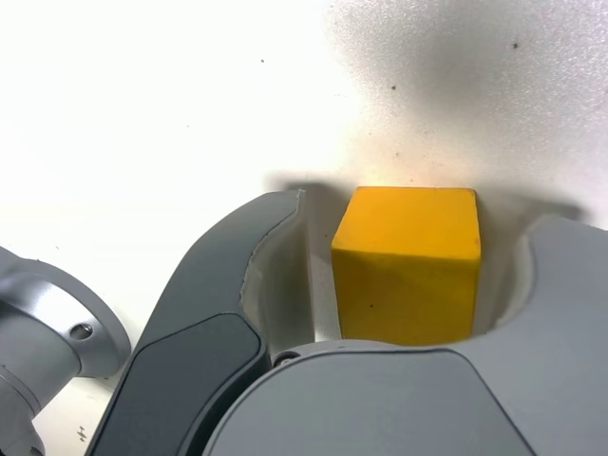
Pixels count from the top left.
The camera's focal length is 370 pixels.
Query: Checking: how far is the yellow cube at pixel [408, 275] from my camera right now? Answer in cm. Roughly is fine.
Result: about 10 cm
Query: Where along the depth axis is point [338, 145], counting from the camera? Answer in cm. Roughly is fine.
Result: about 13 cm
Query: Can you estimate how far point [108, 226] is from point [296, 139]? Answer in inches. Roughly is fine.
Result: about 5 in
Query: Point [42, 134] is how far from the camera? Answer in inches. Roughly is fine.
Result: about 7 in
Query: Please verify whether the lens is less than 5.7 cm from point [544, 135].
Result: nope
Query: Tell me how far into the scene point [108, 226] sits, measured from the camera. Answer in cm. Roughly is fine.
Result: about 20 cm
